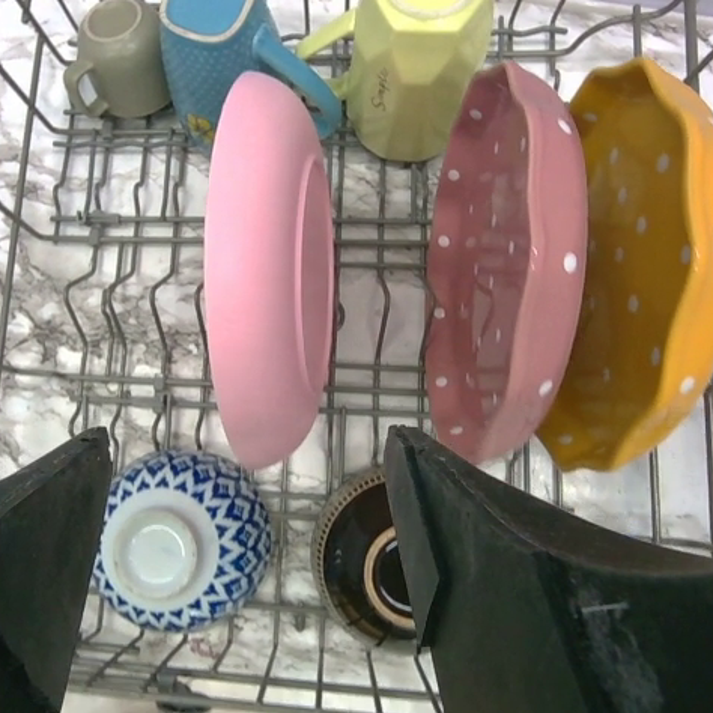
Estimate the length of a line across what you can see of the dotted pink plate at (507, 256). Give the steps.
Real size ≈ 16.3 cm
Opposite edges: (492, 459), (520, 66)
Apparent size = √((520 - 492)² + (459 - 66)²) = 394 px
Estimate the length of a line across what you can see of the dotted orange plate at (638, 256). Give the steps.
Real size ≈ 15.4 cm
Opposite edges: (629, 461), (666, 73)
Apparent size = √((666 - 629)² + (461 - 73)²) = 390 px
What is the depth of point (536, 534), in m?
0.08
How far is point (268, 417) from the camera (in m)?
0.25
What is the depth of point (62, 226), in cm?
43.7
